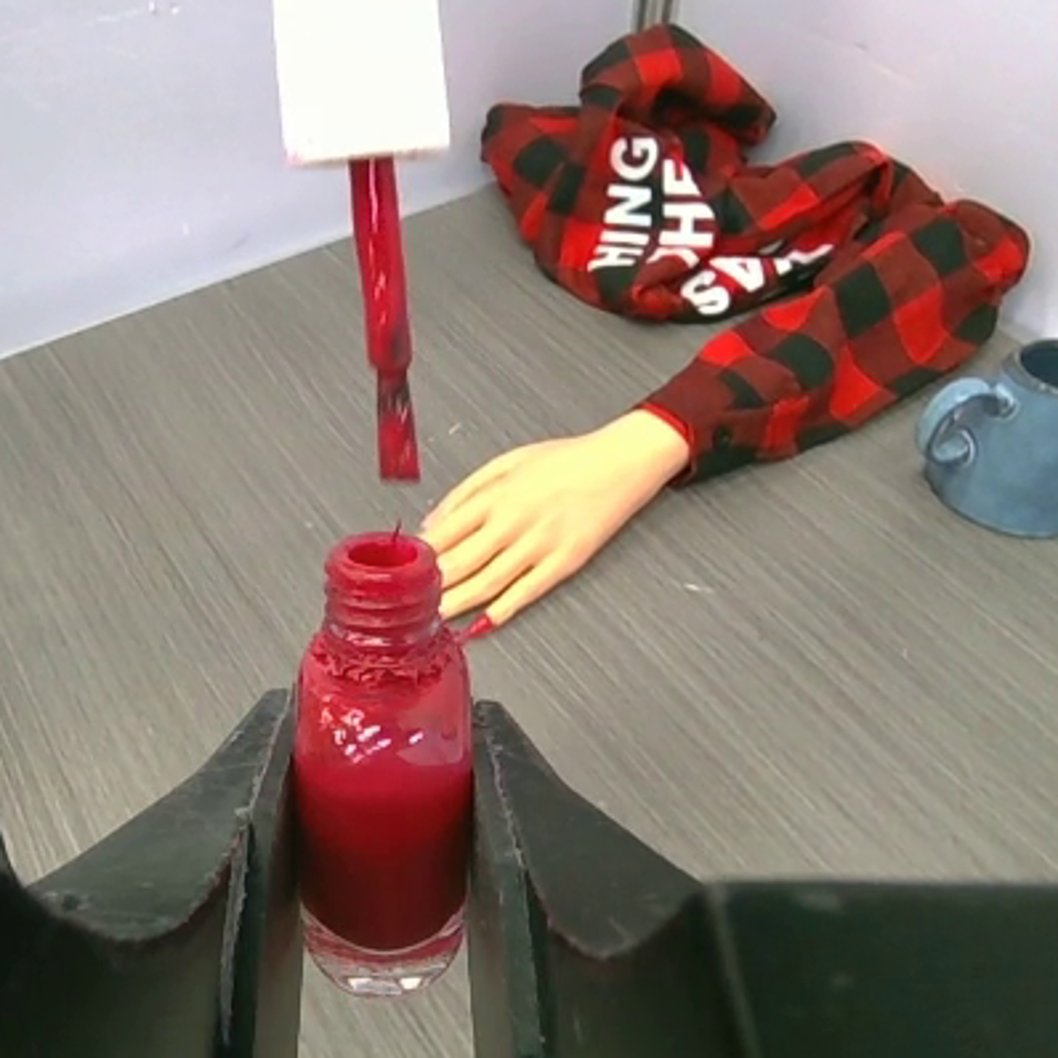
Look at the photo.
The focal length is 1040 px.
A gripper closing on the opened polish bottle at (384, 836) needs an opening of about two centimetres.
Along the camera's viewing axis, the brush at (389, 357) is eleven centimetres out.
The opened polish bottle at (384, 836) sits eleven centimetres from the camera.
